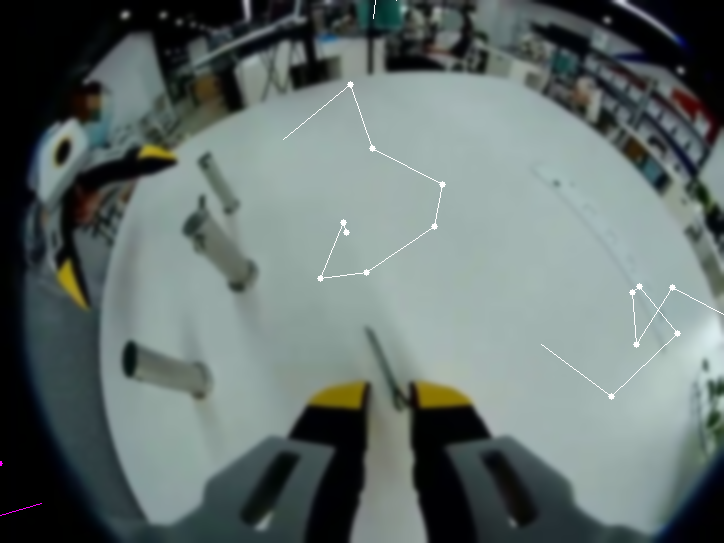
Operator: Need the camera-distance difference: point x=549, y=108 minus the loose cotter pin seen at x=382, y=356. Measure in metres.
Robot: 0.291 m
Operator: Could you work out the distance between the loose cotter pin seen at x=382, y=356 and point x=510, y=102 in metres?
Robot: 0.591 m
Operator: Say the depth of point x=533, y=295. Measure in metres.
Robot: 0.151 m
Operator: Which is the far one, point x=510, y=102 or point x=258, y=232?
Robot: point x=510, y=102
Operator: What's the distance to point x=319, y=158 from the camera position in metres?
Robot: 0.230 m
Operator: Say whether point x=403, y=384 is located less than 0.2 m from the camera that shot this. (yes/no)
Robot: yes
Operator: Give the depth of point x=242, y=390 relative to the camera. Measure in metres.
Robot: 0.121 m
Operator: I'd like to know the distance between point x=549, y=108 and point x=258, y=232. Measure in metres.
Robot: 0.785 m
